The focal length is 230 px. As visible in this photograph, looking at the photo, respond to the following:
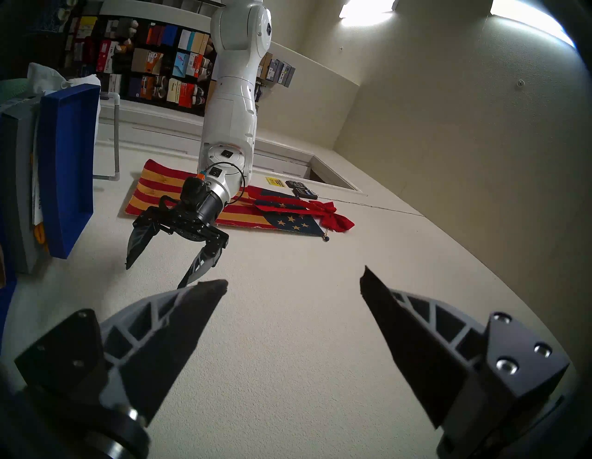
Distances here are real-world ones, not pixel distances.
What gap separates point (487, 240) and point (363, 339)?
4.817 feet

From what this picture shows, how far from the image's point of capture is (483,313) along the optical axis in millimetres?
867

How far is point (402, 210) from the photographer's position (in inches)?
68.54

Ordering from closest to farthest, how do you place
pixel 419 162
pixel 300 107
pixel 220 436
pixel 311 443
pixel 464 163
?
pixel 220 436 < pixel 311 443 < pixel 464 163 < pixel 419 162 < pixel 300 107

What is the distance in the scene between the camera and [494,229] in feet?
4.465

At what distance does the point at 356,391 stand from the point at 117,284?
1.839 feet

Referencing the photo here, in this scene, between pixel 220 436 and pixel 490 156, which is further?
pixel 490 156

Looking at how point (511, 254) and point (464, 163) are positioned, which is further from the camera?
point (464, 163)

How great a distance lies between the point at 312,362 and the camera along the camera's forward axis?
0.460 meters

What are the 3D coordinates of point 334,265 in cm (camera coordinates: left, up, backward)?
(-15.0, -14.5, -80.0)

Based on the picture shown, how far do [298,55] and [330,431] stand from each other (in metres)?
2.783

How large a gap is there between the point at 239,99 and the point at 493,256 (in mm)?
1819

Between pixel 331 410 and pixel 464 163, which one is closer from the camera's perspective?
pixel 331 410

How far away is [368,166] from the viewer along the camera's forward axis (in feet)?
8.073

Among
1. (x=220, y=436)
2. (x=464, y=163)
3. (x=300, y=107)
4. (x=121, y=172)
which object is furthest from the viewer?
(x=300, y=107)

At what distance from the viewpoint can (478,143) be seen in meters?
1.464

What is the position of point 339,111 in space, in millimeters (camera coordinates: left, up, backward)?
(-587, 1414, -2715)

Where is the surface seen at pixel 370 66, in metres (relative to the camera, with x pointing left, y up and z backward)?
(-0.913, 1.872, -2.430)

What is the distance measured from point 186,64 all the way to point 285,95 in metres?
1.052

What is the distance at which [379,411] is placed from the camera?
40.3 centimetres

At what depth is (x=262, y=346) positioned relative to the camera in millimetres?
453

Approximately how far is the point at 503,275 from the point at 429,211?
750 mm

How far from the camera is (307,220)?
1.007 m
